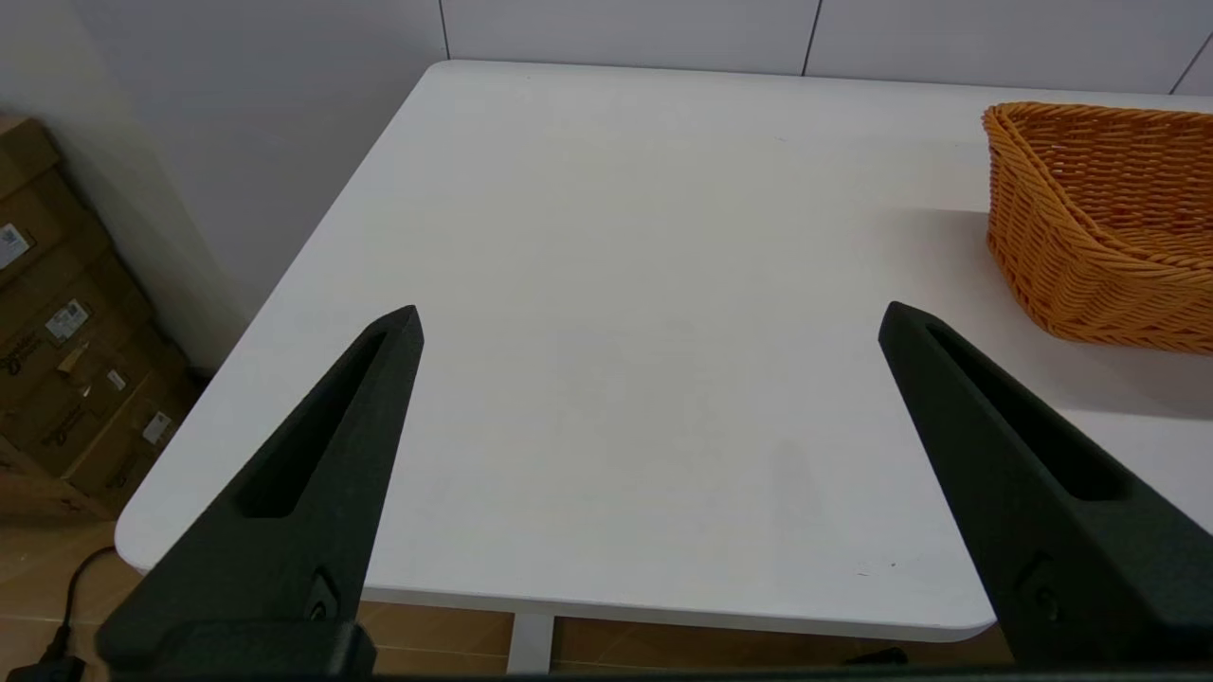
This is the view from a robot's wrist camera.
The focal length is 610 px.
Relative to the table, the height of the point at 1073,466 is 0.21m.
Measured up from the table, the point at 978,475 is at 0.20m.
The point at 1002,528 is 0.20m above the table.
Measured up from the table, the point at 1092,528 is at 0.21m.
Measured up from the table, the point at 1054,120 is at 0.08m.
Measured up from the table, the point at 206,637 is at 0.21m.
